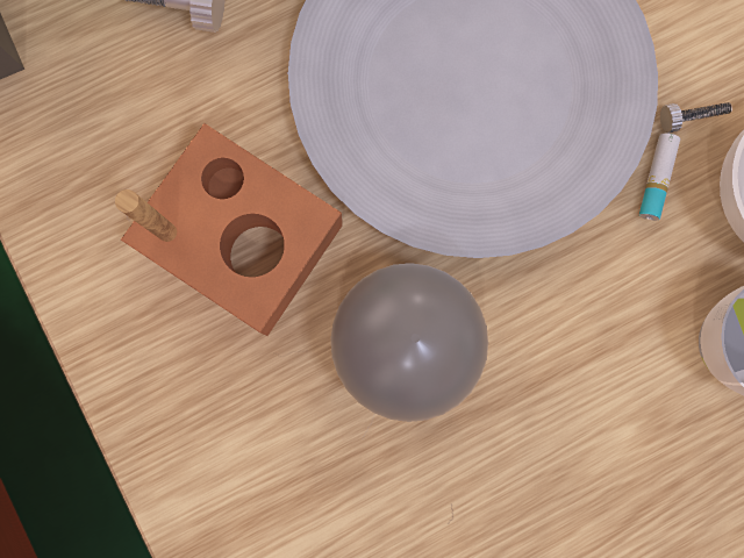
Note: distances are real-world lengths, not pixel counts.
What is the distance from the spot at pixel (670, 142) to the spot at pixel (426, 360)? 18.2 centimetres
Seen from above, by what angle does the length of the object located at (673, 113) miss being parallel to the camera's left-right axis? 11°
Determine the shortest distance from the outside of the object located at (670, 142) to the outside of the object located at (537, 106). 1.2 centimetres
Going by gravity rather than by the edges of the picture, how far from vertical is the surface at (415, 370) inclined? 67°
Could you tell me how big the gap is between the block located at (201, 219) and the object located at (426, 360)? 2.4 centimetres
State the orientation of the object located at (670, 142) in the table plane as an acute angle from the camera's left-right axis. 73°
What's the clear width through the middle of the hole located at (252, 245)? 3.0 centimetres
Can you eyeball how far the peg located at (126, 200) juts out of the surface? 6.4 centimetres
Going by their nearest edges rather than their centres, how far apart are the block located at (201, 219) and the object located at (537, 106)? 0.6 centimetres
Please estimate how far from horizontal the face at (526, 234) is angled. 15°
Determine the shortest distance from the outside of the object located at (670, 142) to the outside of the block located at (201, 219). 15.1 centimetres
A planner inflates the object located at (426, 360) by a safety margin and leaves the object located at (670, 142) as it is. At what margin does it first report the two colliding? 10.5 centimetres
